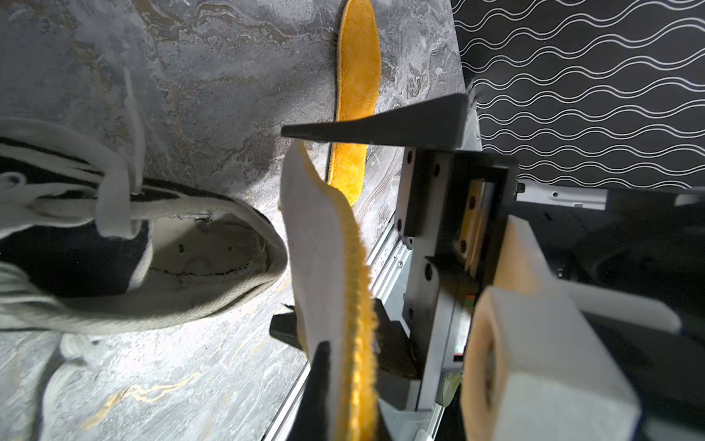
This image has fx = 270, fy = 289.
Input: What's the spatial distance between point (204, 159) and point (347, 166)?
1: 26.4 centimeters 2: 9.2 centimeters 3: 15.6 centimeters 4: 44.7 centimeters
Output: 3
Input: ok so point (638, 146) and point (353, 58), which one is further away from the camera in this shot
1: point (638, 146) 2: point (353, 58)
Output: 1
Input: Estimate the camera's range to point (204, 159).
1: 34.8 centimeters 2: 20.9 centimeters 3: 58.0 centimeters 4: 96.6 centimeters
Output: 2
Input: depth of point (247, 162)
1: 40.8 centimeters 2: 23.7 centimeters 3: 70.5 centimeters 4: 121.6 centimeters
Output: 2
